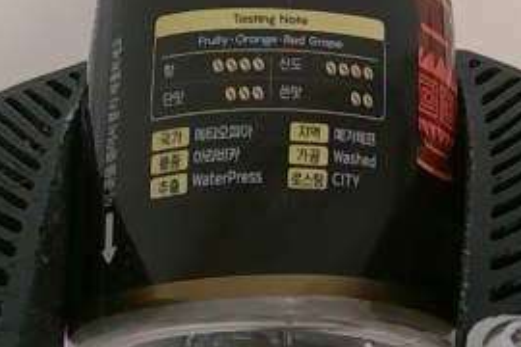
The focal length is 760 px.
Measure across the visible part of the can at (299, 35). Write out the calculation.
True span: about 5.1 cm
Endpoints: (96, 21), (452, 46)
Span in the image = sqrt((452 - 96)^2 + (46 - 21)^2) = 357 px
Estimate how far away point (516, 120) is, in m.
0.103
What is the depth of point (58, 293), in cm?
9.4
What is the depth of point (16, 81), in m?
0.311
